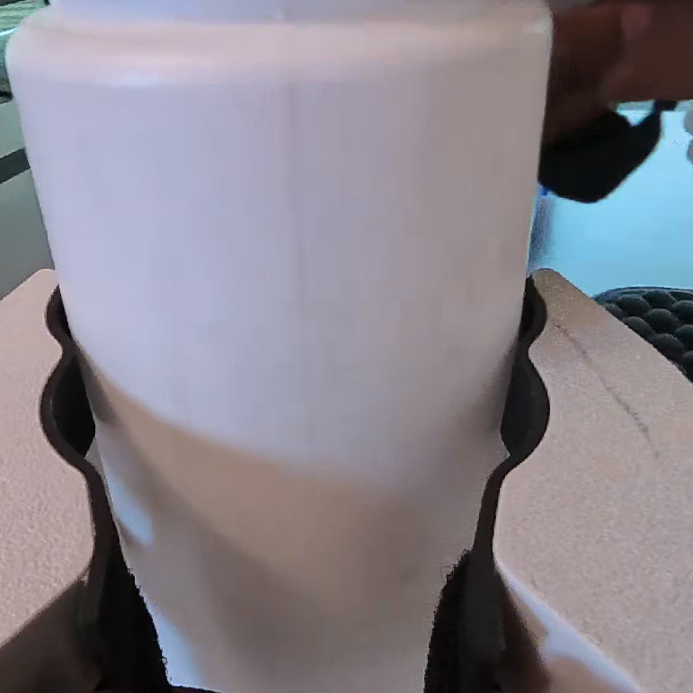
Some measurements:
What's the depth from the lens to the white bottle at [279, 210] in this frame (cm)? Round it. That's 7 centimetres.
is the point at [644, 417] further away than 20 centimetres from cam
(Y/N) N
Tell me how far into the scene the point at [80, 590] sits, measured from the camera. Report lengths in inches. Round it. Roughly 3 inches.
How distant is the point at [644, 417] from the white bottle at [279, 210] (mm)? That's roughly 53 millimetres.
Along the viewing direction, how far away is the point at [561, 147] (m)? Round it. The depth is 0.20 metres.
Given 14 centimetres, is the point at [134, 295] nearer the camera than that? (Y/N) Y
